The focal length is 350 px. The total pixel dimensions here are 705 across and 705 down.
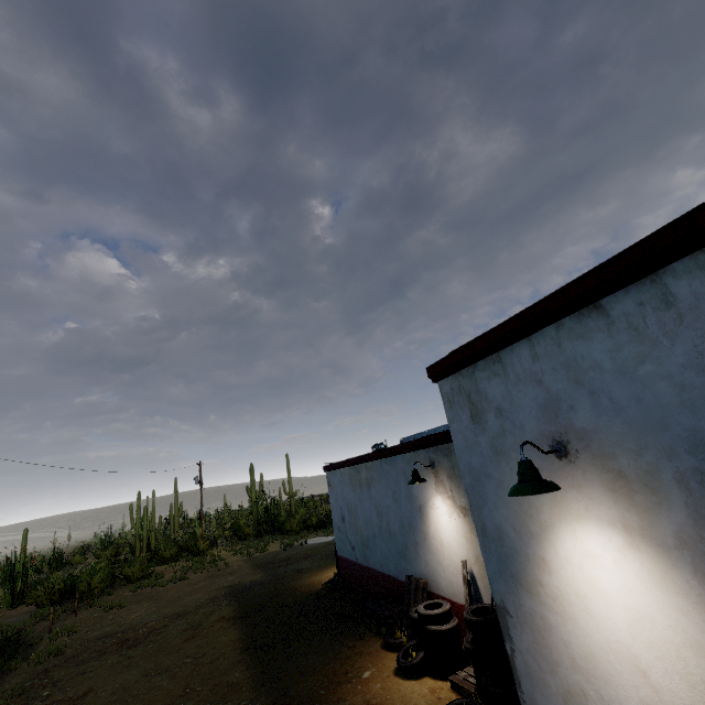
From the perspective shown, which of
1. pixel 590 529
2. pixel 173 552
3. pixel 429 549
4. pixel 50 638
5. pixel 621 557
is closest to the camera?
pixel 621 557

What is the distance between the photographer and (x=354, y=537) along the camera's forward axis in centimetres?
1246

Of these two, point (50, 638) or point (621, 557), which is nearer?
point (621, 557)

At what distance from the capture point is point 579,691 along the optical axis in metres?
3.40

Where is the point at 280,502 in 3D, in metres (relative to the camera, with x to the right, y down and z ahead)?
(-10.85, 22.62, 53.03)

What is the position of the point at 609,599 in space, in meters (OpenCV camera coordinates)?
(2.28, 2.19, 3.13)

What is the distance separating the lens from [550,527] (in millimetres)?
3643

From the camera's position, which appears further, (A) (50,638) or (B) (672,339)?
(A) (50,638)

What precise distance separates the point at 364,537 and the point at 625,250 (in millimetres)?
11389

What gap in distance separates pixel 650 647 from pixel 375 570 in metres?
9.44

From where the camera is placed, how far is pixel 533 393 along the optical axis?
12.4 ft

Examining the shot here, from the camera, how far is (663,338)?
8.89 ft

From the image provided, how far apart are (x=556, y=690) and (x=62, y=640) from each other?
17014mm

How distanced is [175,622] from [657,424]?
1611cm

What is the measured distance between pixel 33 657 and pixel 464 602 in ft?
48.4

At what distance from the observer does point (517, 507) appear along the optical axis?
13.2 ft

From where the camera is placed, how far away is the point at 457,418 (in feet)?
16.1

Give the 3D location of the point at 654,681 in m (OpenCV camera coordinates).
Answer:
(2.43, 2.64, 2.83)

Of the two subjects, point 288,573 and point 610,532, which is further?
point 288,573

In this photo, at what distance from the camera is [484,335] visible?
428cm

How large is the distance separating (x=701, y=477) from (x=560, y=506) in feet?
4.14

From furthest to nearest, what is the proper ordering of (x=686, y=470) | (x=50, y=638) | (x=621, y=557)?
(x=50, y=638) → (x=621, y=557) → (x=686, y=470)

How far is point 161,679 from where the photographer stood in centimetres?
831
